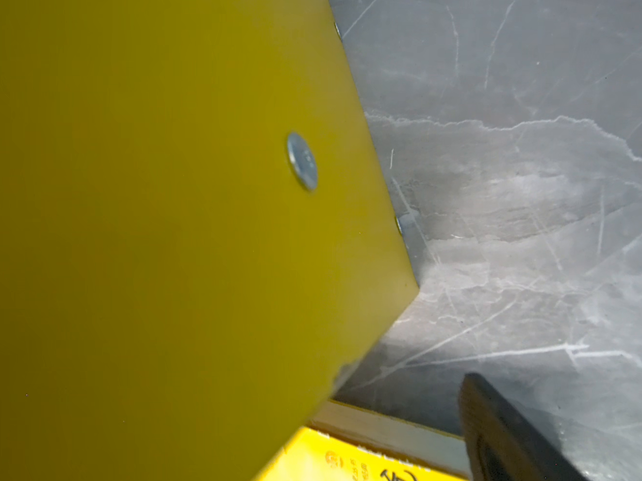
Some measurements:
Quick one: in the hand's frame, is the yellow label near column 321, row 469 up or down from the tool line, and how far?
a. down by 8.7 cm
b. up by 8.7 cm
a.
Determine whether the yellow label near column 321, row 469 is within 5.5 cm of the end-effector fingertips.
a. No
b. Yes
a.
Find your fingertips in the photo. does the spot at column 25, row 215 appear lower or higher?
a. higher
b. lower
a.
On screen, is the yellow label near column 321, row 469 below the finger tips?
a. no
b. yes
b.
